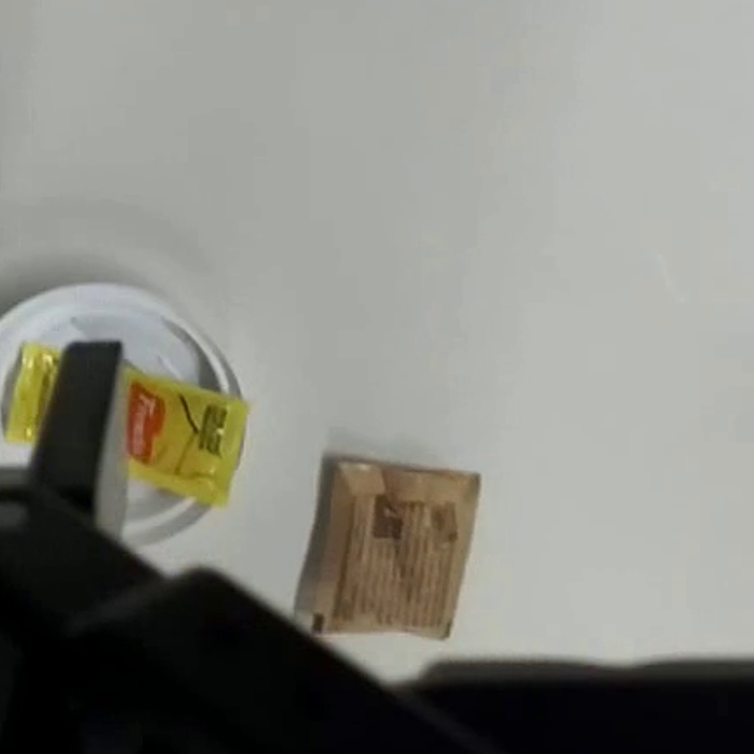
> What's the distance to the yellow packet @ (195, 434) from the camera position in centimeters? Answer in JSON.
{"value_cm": 39.9}
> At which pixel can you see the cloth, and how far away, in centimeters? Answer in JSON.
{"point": null, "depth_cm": null}
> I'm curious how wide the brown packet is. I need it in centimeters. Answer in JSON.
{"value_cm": 5.1}
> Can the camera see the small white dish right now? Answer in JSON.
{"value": true}
